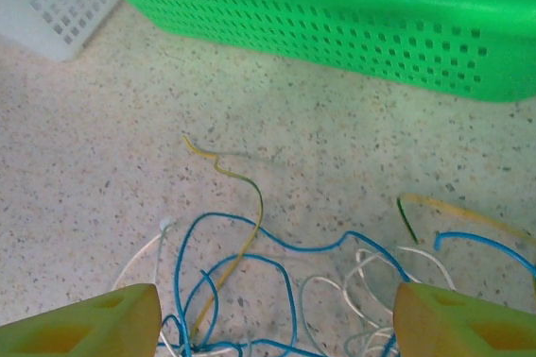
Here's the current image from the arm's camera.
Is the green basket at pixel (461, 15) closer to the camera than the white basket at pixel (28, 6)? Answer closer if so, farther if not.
Closer.
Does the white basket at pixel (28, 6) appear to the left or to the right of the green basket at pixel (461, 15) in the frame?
Left.
